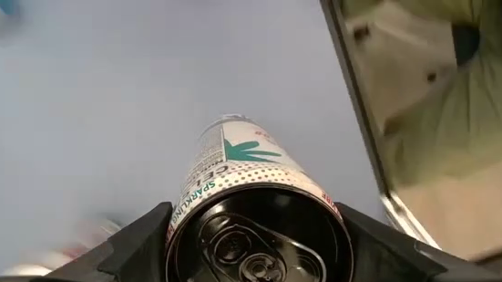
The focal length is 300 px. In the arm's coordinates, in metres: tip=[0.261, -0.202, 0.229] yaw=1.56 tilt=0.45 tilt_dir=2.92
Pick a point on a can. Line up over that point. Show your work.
Can: at (258, 268)
Where the gripper would land: (253, 219)
Gap right in the image ≈ -0.003 m
Gap up in the image ≈ -0.012 m
Image right, in the arm's axes = (cos(yaw), sin(yaw)) = (cos(1.56), sin(1.56)) = (0.011, 1.000)
Image up, in the arm's axes = (-sin(yaw), cos(yaw)) = (-1.000, 0.011)
Move = gap right * image right + gap up * image up = -0.003 * (0.011, 1.000) + (-0.012) * (-1.000, 0.011) = (0.012, -0.003) m
Target = tip + move = (0.261, -0.202) + (0.012, -0.003) = (0.273, -0.205) m
Length of the move = sqrt(0.012^2 + (-0.003)^2) = 0.012 m
Already lined up (within 0.02 m)? 0.012 < 0.02, so yes
